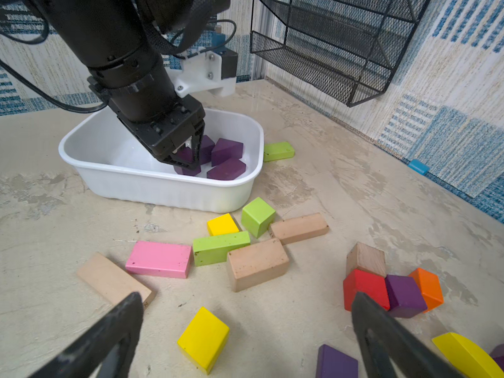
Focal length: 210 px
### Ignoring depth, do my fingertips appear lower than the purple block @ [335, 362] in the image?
nope

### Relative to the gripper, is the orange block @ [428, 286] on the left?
nope

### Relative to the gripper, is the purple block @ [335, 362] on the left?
nope

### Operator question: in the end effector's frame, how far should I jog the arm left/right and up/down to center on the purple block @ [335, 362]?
72 mm right, then 113 mm down

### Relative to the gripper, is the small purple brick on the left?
nope

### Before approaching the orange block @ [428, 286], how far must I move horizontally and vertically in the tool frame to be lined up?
184 mm right, then 94 mm down

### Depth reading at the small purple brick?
~208 mm

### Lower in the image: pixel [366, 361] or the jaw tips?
pixel [366, 361]

